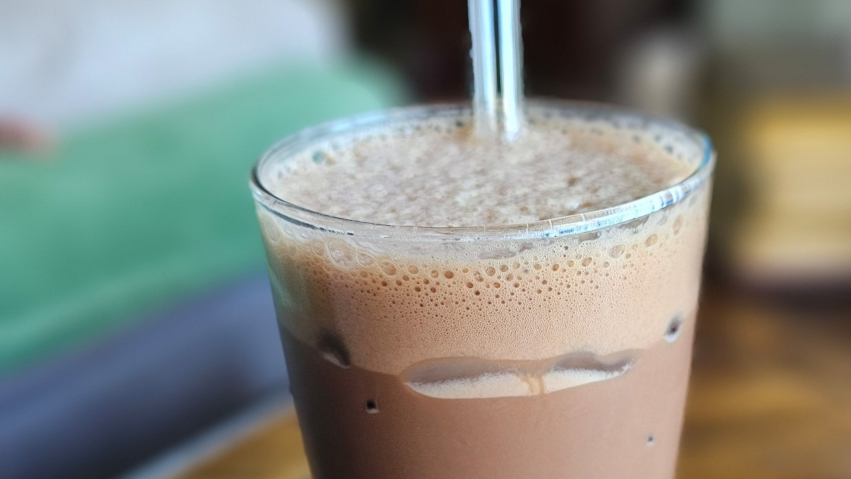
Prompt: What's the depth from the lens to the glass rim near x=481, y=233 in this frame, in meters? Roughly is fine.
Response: 0.26 m

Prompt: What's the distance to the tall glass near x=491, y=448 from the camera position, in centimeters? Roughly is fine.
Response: 28 cm

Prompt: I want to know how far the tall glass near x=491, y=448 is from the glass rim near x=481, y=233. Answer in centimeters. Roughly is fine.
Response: 5 cm

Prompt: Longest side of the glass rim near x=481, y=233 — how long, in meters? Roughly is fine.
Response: 0.09 m

